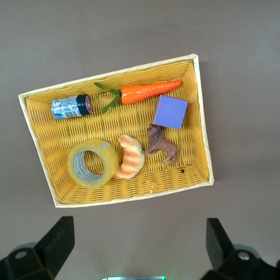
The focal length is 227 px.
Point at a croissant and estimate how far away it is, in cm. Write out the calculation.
Position in the image: (130, 156)
Endpoints: (128, 179), (132, 137)
Size in pixels = √((132 - 128)² + (179 - 137)²) = 42 px
Actual size ≈ 10.3 cm
Distance = focal length × actual size / size in pixels = 227 × 10.3 / 42 = 55.7 cm
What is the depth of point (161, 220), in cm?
61.1
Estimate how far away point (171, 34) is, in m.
0.51
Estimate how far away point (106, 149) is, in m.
0.52
